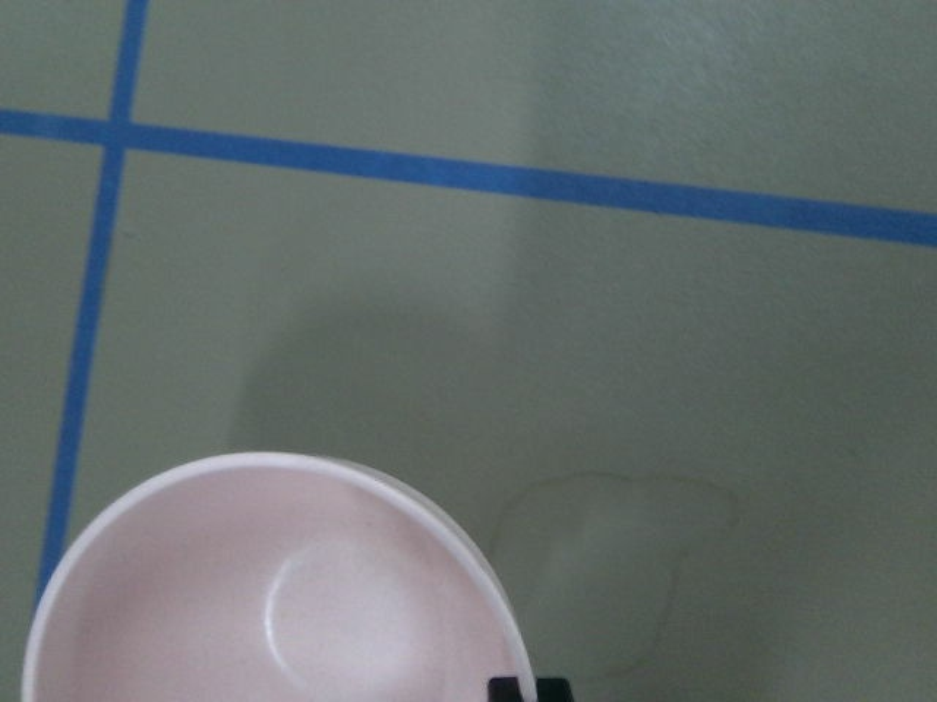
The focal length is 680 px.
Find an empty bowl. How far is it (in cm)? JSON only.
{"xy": [264, 584], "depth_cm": 20.4}
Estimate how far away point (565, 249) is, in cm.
23.0
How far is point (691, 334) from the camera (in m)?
0.221
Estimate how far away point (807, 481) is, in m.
0.213
